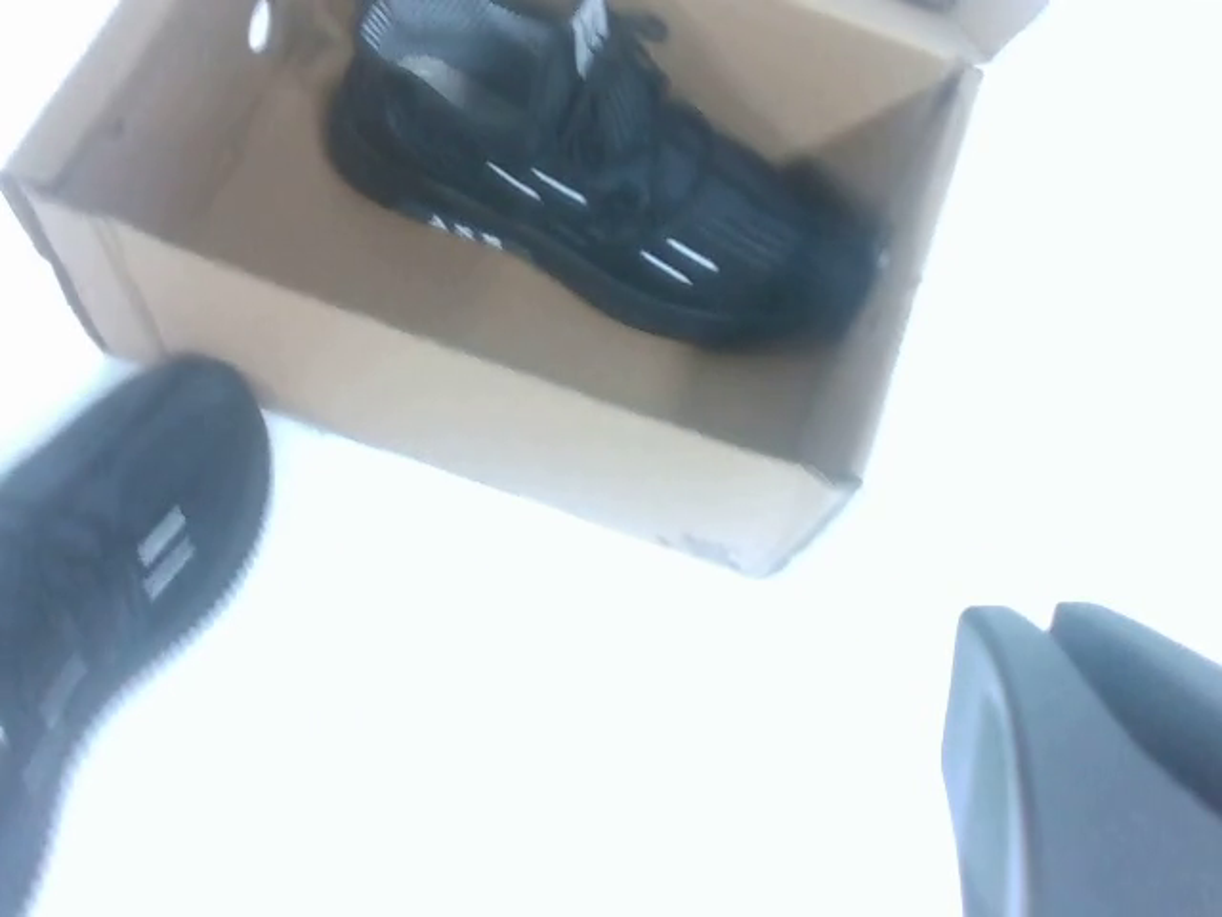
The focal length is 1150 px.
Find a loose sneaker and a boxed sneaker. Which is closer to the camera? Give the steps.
Loose sneaker: pixel (115, 537), depth ≈ 42.6 cm
Boxed sneaker: pixel (594, 180), depth ≈ 50.4 cm
Comparison: 42.6 < 50.4
Answer: loose sneaker
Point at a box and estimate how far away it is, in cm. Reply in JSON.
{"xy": [554, 440], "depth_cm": 44.2}
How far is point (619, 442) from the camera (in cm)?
42.1
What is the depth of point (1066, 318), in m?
0.57
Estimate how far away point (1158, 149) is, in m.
0.62
